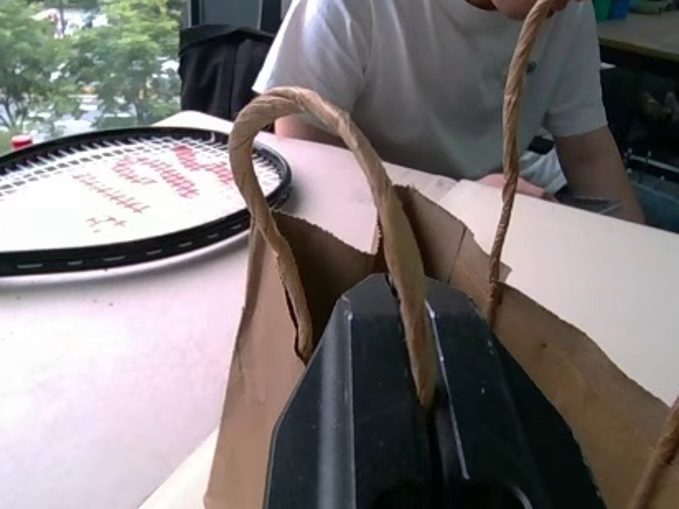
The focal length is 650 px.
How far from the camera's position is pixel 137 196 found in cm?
51.3

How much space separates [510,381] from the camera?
6.8cm

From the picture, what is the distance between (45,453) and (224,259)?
19.8 centimetres

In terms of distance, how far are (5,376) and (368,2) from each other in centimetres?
60.8

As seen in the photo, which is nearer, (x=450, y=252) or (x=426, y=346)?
(x=426, y=346)

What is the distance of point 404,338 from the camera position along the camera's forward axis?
2.83 inches

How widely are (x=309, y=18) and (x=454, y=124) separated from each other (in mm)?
233

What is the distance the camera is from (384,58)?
0.81 metres

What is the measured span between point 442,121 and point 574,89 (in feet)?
0.67

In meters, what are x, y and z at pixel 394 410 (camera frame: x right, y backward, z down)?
(0.005, -0.063, 0.015)

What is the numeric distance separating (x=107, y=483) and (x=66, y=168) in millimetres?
313

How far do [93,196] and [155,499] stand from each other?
0.913 ft

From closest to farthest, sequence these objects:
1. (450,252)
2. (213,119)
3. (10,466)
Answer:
1. (450,252)
2. (10,466)
3. (213,119)

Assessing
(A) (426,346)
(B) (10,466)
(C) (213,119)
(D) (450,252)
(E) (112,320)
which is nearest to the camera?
(A) (426,346)

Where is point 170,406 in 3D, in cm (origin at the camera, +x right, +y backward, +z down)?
(-8.9, -34.2, 8.0)

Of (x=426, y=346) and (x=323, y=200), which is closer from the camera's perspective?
(x=426, y=346)

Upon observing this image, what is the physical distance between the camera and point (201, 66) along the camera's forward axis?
0.85m

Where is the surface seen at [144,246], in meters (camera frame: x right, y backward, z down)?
(-0.130, -0.437, -0.005)

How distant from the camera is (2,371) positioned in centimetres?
34.8

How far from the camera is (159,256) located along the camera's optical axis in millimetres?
443

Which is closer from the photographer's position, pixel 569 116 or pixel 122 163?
pixel 122 163

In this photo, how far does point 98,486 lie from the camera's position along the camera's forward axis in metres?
0.29

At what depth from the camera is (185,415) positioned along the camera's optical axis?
0.34 meters
